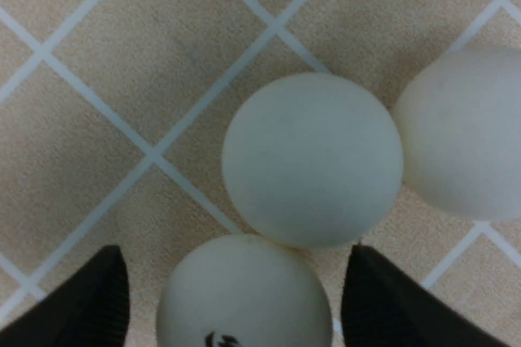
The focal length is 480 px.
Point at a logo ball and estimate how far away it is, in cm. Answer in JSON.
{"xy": [245, 294], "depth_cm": 9.2}
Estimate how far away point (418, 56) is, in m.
0.129
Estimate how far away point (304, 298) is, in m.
0.095
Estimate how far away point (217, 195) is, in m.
0.127
